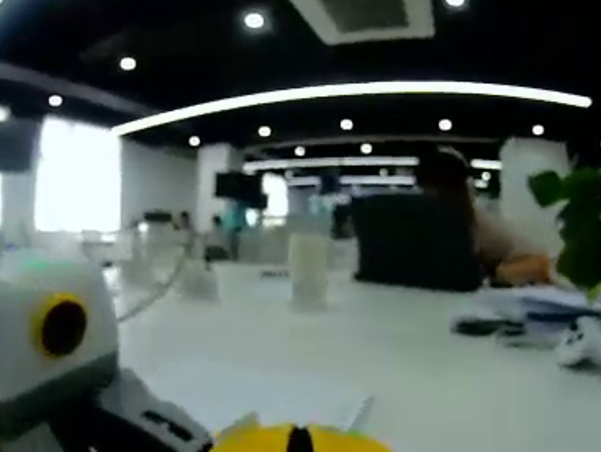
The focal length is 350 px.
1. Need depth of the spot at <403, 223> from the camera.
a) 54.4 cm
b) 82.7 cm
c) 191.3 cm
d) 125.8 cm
b)
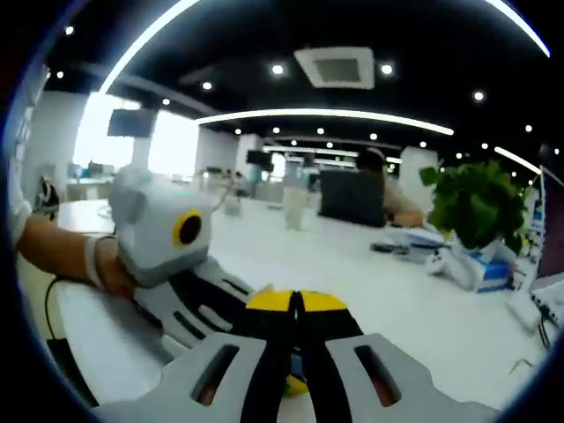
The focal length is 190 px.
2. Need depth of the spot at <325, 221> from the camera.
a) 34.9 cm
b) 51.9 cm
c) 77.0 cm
c)
